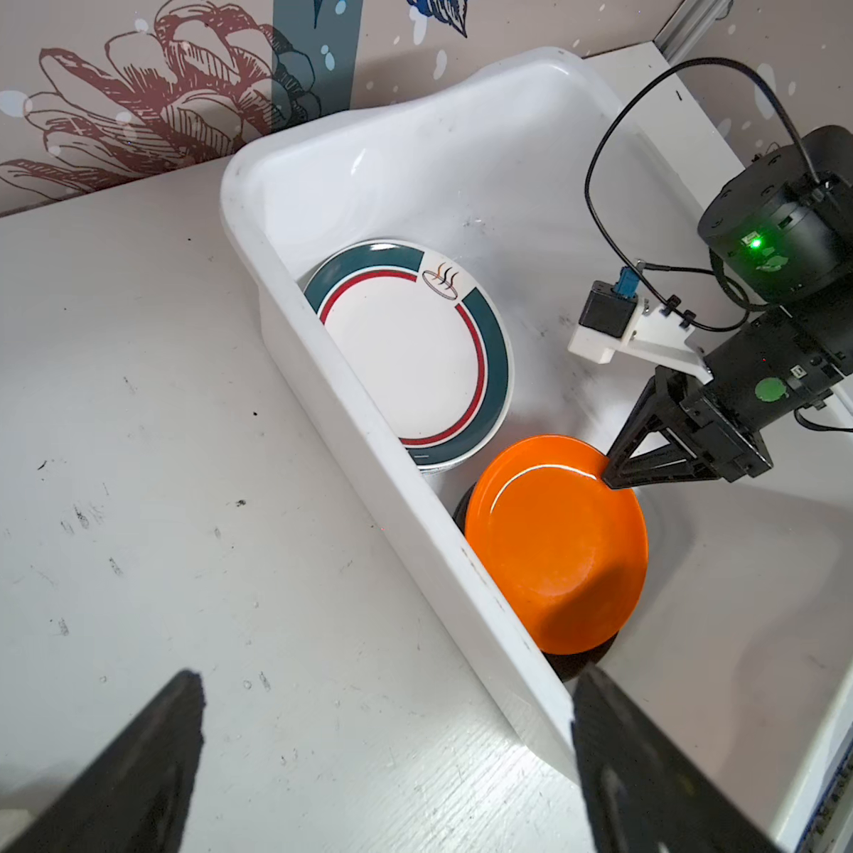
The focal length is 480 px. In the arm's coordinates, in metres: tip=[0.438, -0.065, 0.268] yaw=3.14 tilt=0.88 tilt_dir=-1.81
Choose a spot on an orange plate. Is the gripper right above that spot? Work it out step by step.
Orange plate: pixel (554, 531)
Spot straight below the gripper: (279, 643)
Offset right in the picture ≈ 0.209 m
Offset up in the picture ≈ 0.073 m
Picture right, in the arm's axes = (cos(yaw), sin(yaw)) = (cos(3.14), sin(3.14)) = (-1.000, 0.002)
Picture up, in the arm's axes = (-sin(yaw), cos(yaw)) = (-0.002, -1.000)
Move = offset right * picture right + offset up * picture up = 0.209 * (-1.000, 0.002) + 0.073 * (-0.002, -1.000) = (-0.209, -0.073) m
Target = tip + move = (0.438, -0.065) + (-0.209, -0.073) = (0.229, -0.138) m
Length of the move = sqrt((-0.209)^2 + (-0.073)^2) = 0.221 m
Lined up (within 0.02 m)? 0.221 >= 0.02, so no
